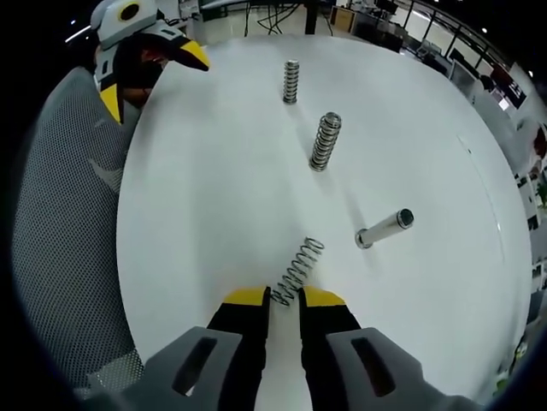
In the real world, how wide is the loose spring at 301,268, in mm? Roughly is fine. Approximately 16 millimetres
